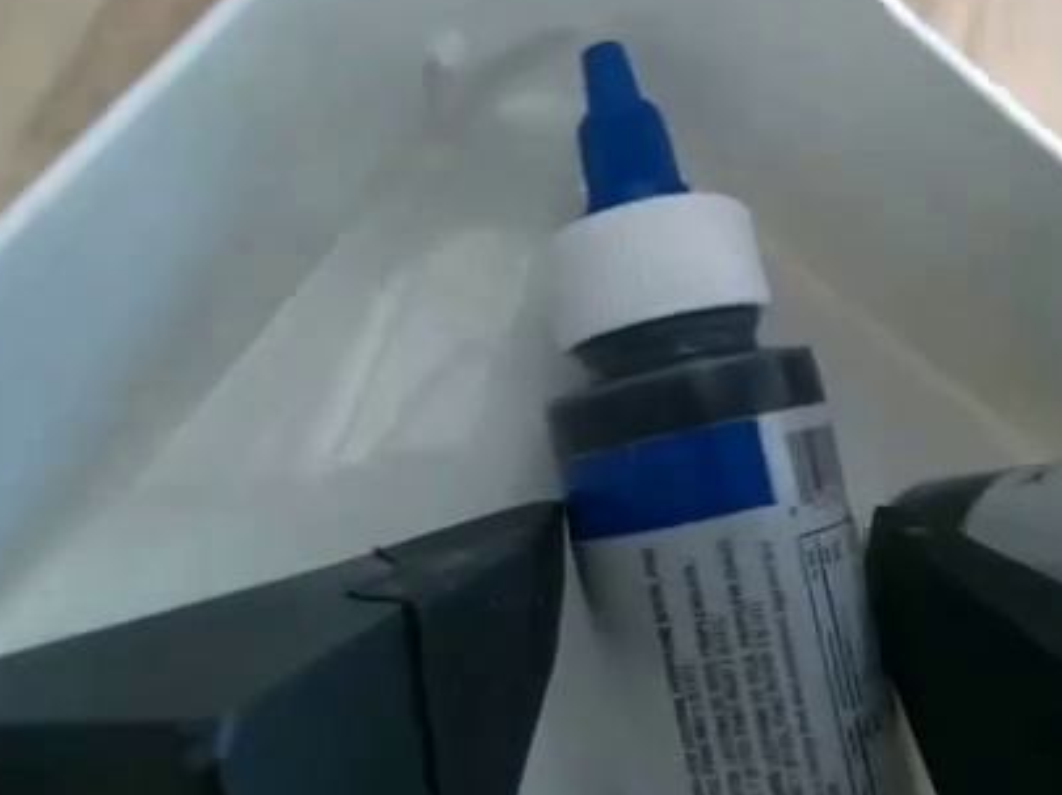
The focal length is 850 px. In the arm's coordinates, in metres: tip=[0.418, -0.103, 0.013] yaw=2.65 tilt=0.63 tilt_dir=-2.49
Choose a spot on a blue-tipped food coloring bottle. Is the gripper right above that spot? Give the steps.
Blue-tipped food coloring bottle: at (698, 536)
Spot straight below the gripper: (729, 536)
Error right in the image ≈ -0.010 m
Error up in the image ≈ -0.001 m
Image right, in the arm's axes = (cos(yaw), sin(yaw)) = (cos(2.65), sin(2.65)) = (-0.882, 0.472)
Image up, in the arm's axes = (-sin(yaw), cos(yaw)) = (-0.472, -0.882)
Move = error right × image right + error up × image up = -0.010 × (-0.882, 0.472) + (-0.001) × (-0.472, -0.882) = (0.009, -0.004) m
New position = tip + move = (0.418, -0.103) + (0.009, -0.004) = (0.427, -0.107) m
Length of the move = √(0.009² + (-0.004)²) = 0.010 m
Lined up (within 0.02 m)? 0.010 < 0.02, so yes
